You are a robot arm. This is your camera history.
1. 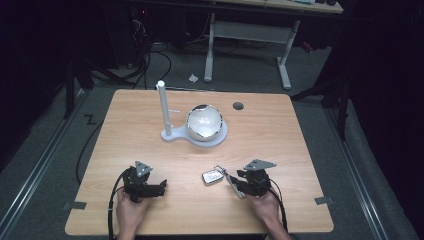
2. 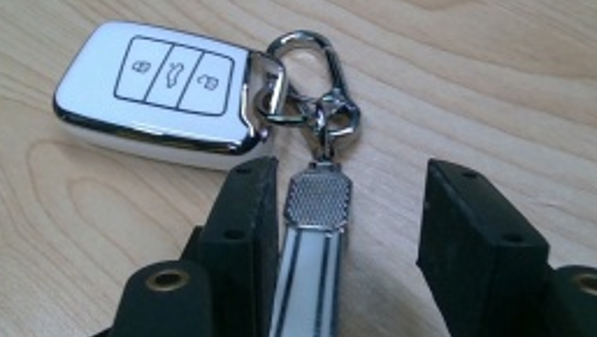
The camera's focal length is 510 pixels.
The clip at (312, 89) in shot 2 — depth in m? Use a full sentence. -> The clip at (312, 89) in shot 2 sits 0.156 m from the camera.
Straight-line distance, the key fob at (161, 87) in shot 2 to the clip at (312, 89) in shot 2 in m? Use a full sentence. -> A string stretched from the key fob at (161, 87) in shot 2 to the clip at (312, 89) in shot 2 would measure 0.045 m.
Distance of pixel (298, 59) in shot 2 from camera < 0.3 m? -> yes
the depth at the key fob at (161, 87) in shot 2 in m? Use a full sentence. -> Along the camera's viewing axis, the key fob at (161, 87) in shot 2 is 0.139 m out.
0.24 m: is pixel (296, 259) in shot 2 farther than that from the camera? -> no
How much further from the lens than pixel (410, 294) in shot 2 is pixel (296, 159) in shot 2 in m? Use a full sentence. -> The offset in depth of pixel (296, 159) in shot 2 relative to pixel (410, 294) in shot 2 is 0.023 m.
